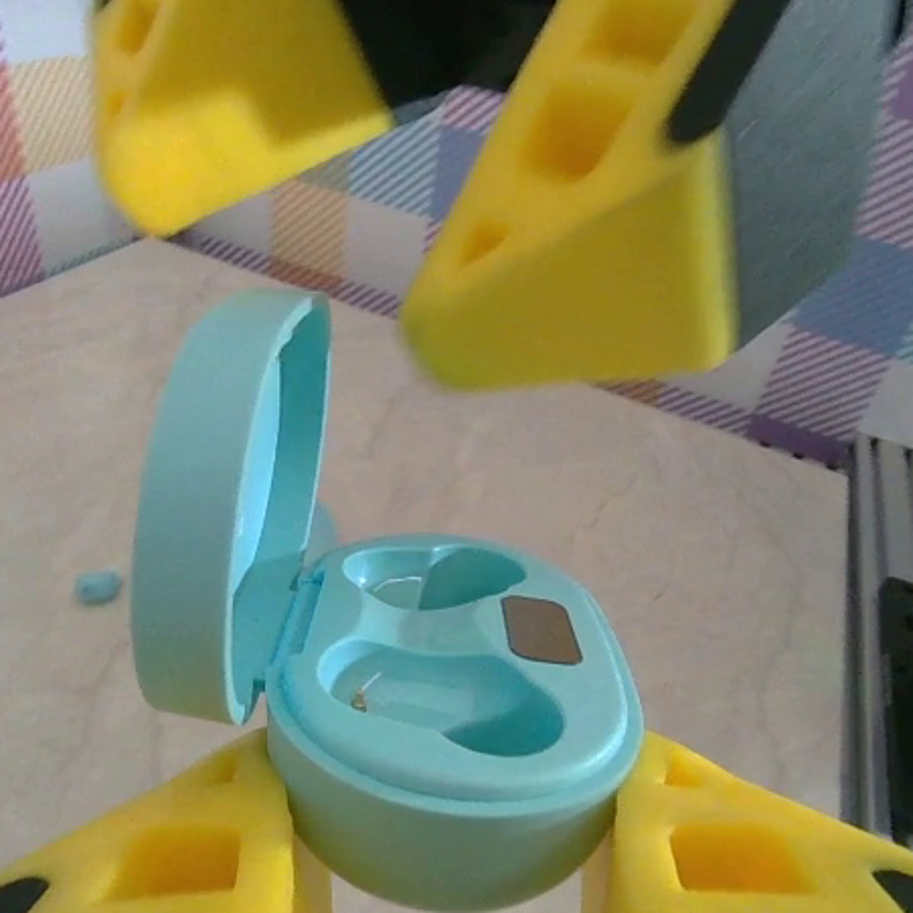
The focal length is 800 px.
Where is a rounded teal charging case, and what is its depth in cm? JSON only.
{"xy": [454, 709], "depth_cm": 8.4}
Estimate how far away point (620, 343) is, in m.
0.09
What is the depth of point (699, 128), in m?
0.07
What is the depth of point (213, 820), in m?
0.07
